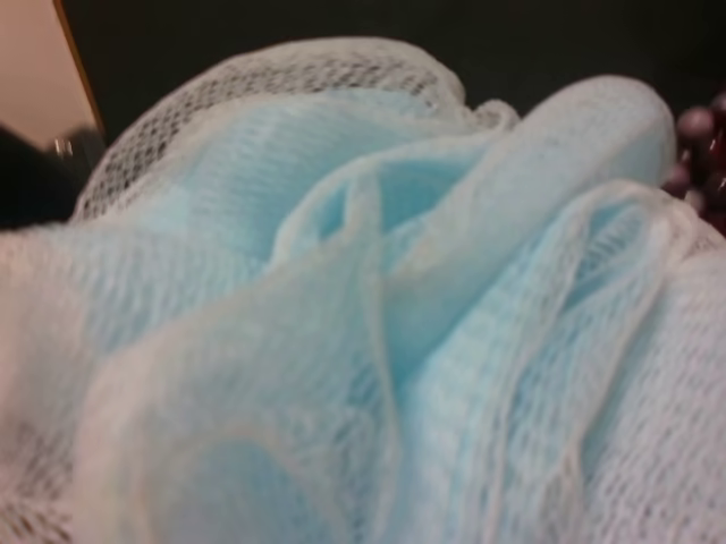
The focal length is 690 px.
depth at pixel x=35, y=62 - 57 centimeters.
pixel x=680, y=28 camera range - 44 centimeters.
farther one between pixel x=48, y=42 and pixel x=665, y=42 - Pixel x=48, y=42.
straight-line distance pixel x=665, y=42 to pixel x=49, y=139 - 45 centimeters.
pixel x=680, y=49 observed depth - 44 centimeters.
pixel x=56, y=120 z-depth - 55 centimeters.
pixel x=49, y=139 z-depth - 55 centimeters.
